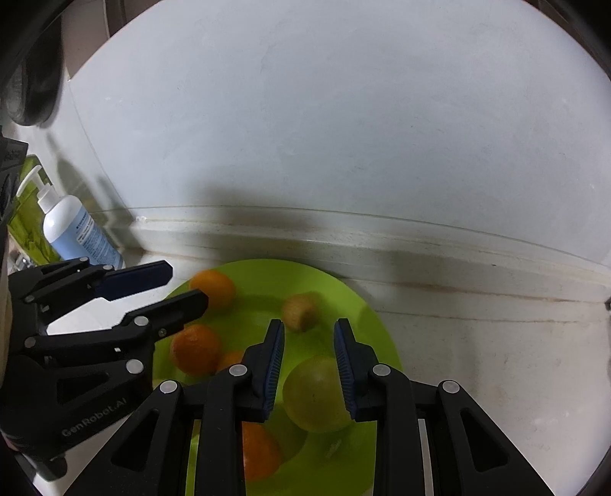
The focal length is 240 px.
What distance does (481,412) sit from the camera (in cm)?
4.8

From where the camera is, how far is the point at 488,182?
0.383 ft

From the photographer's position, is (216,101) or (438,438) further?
(216,101)

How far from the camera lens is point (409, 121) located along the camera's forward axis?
10.5 centimetres

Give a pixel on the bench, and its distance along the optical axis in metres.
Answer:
[477, 343], 0.156 metres

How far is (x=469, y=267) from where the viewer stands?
16.3 centimetres

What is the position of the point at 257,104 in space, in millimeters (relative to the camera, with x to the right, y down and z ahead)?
(-30, -94, 114)

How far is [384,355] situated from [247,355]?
98 millimetres

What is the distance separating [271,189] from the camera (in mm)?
167

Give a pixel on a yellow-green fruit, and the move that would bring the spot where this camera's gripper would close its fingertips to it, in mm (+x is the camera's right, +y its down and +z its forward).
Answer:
(317, 397), offset (3, 33, -22)

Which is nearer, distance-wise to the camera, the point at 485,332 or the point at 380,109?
the point at 380,109

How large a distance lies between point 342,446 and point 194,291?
134mm

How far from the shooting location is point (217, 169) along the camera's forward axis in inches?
6.26

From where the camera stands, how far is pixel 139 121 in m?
0.125

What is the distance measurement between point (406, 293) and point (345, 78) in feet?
0.565

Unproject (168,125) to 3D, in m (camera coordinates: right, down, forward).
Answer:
(-0.104, -0.101, 0.129)

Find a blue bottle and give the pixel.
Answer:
[82, 239]

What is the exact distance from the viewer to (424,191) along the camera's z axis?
5.50 inches

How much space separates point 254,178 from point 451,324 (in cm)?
19.8
